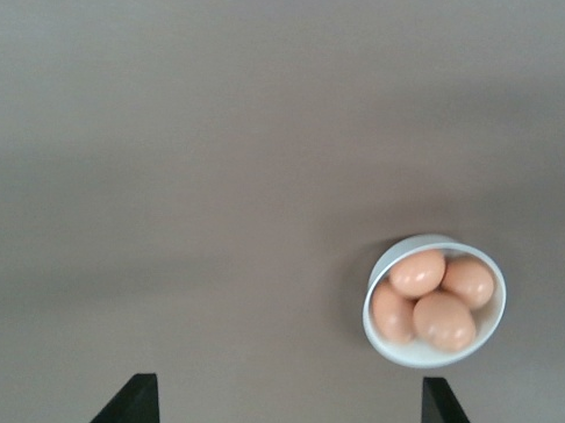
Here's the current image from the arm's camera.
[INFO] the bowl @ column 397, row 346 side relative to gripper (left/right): Right.
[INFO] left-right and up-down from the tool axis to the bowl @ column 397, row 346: 7.6cm to the right / 7.4cm down.
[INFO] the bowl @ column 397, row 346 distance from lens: 39.0cm.
